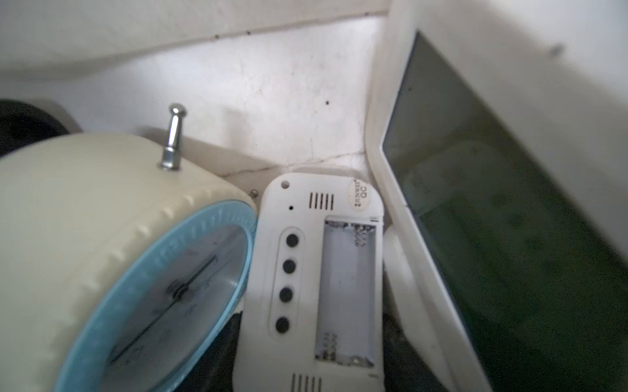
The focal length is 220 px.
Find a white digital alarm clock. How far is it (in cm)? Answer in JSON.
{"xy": [316, 271], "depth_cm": 8.8}
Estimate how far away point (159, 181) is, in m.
0.061
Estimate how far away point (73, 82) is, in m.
0.069
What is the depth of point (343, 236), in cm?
9.6
